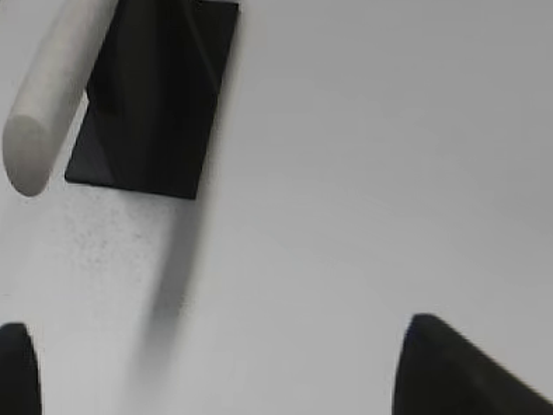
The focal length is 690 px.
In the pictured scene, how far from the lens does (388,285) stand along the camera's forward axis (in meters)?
0.379

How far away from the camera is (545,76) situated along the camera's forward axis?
45.9cm

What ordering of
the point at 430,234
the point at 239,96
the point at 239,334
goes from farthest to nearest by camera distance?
the point at 239,96 → the point at 430,234 → the point at 239,334

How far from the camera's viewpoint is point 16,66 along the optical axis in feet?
1.444

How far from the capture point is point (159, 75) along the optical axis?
38.3 cm

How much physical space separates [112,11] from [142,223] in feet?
0.440

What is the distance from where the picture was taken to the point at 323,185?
0.408m

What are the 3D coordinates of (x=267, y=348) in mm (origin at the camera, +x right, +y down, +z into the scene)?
(-5, 74, 357)

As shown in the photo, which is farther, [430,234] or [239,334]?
[430,234]

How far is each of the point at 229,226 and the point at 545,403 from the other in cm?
30.5

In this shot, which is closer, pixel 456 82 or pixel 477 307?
pixel 477 307

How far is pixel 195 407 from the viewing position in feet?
1.114

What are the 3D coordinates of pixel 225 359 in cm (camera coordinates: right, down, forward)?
(-2.6, 7.9, 35.3)

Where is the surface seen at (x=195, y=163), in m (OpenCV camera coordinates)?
(-0.048, -0.026, 0.407)

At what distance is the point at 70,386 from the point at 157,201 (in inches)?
4.53

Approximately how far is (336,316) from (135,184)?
136mm

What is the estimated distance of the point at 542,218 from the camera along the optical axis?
40.6 cm

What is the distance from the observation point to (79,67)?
260mm

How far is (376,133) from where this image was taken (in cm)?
42.9

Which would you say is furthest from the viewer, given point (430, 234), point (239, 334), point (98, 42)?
point (430, 234)

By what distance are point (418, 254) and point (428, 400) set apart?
0.289m

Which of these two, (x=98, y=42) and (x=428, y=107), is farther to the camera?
(x=428, y=107)

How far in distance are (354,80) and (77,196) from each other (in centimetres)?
18.9
